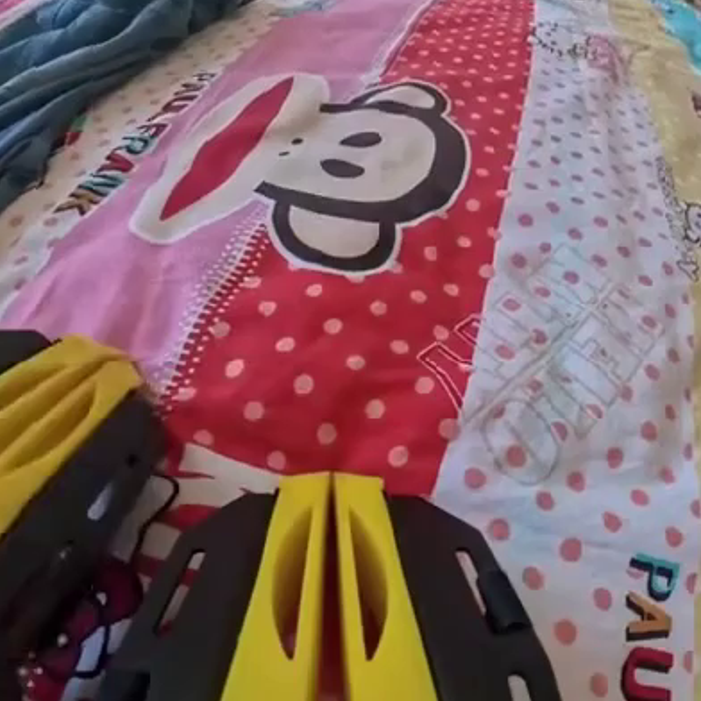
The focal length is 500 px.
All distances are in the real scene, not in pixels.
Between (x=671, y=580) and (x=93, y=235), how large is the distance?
31.5 centimetres

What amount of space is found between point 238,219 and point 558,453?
0.609ft

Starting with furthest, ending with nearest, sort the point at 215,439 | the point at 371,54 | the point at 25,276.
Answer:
the point at 371,54 → the point at 25,276 → the point at 215,439

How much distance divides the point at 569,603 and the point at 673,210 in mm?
278

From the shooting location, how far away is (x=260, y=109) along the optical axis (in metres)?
0.329

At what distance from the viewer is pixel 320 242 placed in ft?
0.793

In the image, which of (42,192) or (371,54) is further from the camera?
(371,54)

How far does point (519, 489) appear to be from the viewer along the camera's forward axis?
171mm

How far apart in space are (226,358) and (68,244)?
0.134 m

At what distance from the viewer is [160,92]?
1.161ft

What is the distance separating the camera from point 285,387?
18.7 centimetres

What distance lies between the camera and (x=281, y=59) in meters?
0.383

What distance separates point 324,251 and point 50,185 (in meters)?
0.193

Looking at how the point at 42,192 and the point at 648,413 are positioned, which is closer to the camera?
the point at 648,413

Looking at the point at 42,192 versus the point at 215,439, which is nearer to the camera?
the point at 215,439

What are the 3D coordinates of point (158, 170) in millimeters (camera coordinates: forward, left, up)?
(288, 112, 113)

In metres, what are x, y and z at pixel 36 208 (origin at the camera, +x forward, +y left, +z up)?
(0.272, 0.187, 0.097)

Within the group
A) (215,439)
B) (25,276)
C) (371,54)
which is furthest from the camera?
(371,54)

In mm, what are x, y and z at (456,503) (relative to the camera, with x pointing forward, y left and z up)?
(161, -37, -50)

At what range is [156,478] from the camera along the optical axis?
154mm

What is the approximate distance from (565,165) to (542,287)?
123mm

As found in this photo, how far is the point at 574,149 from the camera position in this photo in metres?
0.324

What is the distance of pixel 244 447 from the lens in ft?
0.551
